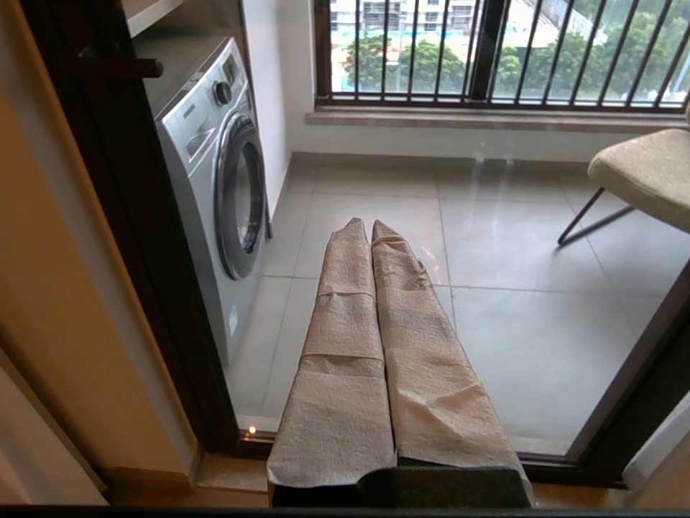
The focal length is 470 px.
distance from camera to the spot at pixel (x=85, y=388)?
33.1in
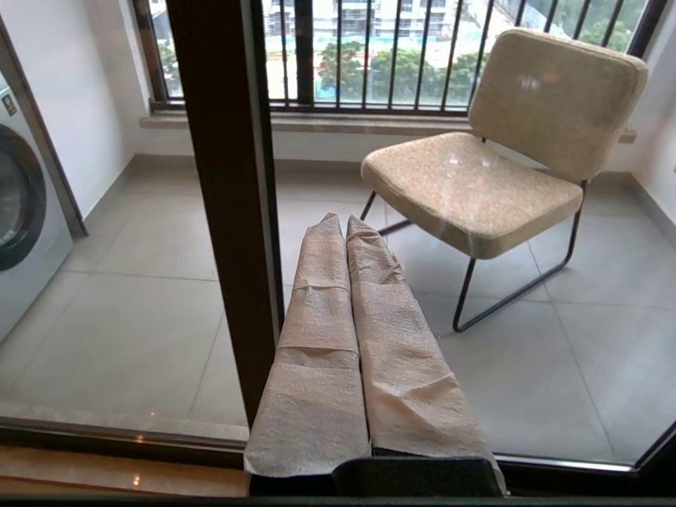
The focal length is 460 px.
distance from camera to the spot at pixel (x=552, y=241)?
64.3in
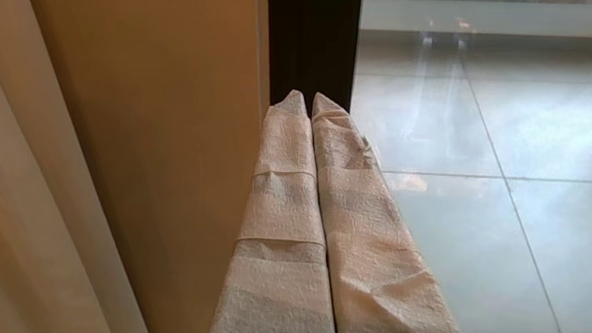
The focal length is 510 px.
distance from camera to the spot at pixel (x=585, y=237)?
55.2in
